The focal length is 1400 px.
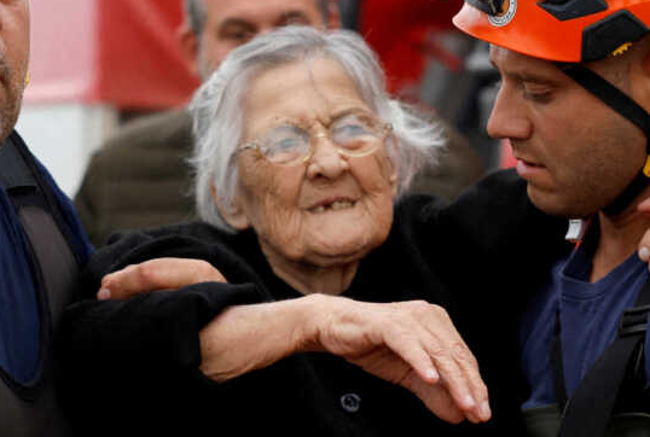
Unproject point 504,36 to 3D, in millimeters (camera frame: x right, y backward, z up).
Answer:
(333, -2641, 339)

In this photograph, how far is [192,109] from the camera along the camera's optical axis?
3452 millimetres

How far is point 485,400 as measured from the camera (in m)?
2.30

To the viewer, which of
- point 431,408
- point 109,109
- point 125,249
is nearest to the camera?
point 431,408

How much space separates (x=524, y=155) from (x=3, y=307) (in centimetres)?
104

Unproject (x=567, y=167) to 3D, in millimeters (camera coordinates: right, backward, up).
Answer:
(460, -2709, 98)

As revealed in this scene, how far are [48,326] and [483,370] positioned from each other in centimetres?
93

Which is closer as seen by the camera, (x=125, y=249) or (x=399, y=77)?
(x=125, y=249)

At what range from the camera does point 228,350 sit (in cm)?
251

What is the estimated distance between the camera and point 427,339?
2364mm

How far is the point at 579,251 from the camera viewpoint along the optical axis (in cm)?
292

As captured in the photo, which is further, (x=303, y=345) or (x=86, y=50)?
(x=86, y=50)

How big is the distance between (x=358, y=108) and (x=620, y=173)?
0.66m

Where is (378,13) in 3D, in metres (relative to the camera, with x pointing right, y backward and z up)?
(0.30, -7.94, 1.16)

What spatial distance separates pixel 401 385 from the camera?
2.68 m

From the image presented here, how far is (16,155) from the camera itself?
2.89m

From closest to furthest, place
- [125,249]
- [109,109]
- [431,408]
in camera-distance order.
1. [431,408]
2. [125,249]
3. [109,109]

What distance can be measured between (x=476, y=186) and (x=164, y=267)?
837 millimetres

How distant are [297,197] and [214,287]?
50 cm

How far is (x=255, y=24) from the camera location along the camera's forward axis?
4773 mm

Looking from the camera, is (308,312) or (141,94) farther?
(141,94)

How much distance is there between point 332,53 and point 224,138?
31 centimetres

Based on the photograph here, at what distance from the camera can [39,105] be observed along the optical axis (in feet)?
25.0
